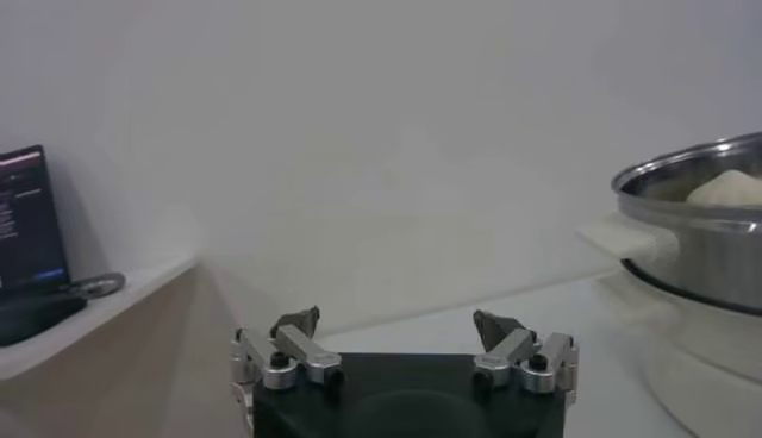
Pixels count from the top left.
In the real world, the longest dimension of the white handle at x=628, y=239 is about 8.3 centimetres.
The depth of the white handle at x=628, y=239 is 31.1 centimetres.
